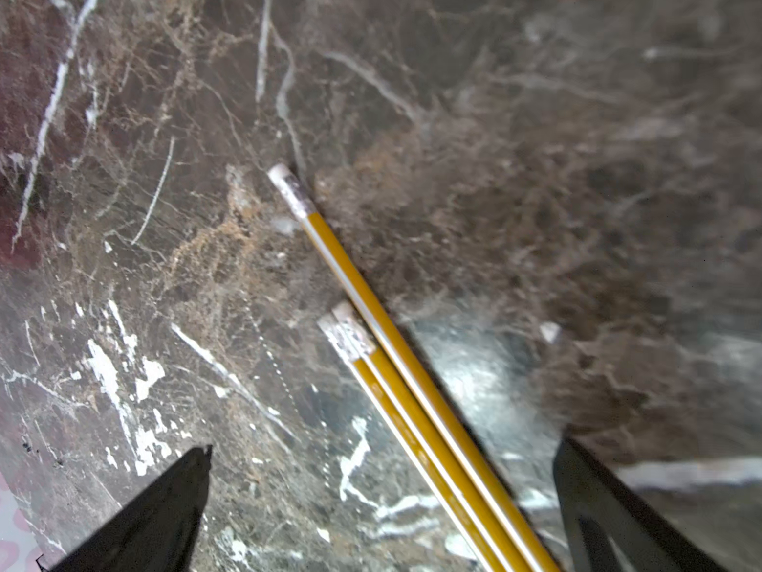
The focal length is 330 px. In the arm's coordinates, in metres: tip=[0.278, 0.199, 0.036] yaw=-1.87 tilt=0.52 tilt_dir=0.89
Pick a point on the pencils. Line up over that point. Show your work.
Pencils: pixel (412, 397)
Going straight down, the gripper lands at: (410, 419)
Gap right in the image ≈ 0.000 m
Gap up in the image ≈ 0.007 m
Image right, in the arm's axes = (cos(yaw), sin(yaw)) = (cos(-1.87), sin(-1.87)) = (-0.295, -0.956)
Image up, in the arm's axes = (-sin(yaw), cos(yaw)) = (0.956, -0.295)
Move = gap right * image right + gap up * image up = 0.000 * (-0.295, -0.956) + 0.007 * (0.956, -0.295) = (0.007, -0.002) m
Goal = tip + move = (0.278, 0.199) + (0.007, -0.002) = (0.285, 0.197) m
Length of the move = sqrt(0.007^2 + (-0.002)^2) = 0.007 m
Already lined up (within 0.02 m)? 0.007 < 0.02, so yes
